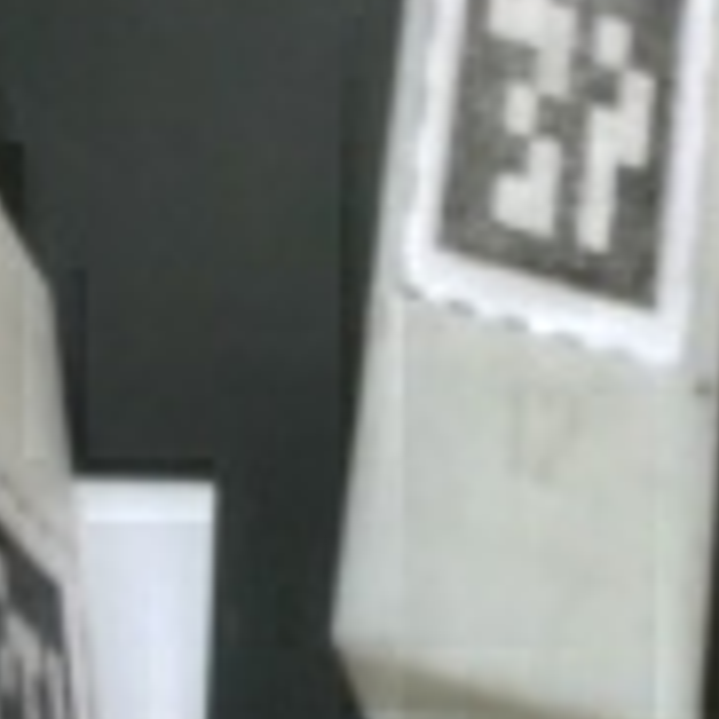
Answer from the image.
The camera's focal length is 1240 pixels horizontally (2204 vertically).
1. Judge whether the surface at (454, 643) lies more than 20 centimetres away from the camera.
no
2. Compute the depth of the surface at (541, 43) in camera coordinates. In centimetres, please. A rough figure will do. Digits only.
11
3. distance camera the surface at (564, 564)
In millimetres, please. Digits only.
100
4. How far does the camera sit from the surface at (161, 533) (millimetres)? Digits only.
138
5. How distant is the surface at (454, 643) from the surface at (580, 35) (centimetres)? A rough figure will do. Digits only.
3
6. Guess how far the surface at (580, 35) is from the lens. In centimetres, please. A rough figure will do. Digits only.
11
